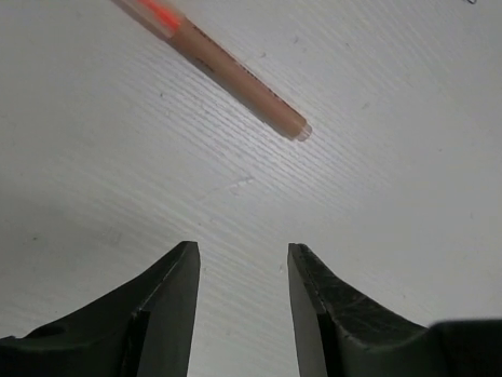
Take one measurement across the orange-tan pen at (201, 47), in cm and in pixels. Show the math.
Actual size ≈ 1.2 cm
Edges: (192, 59), (210, 39)
Size in pixels = √((210 - 192)² + (59 - 39)²) = 27 px
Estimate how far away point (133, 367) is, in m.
0.072
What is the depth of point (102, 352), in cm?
5.9
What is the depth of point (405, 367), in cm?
4.2
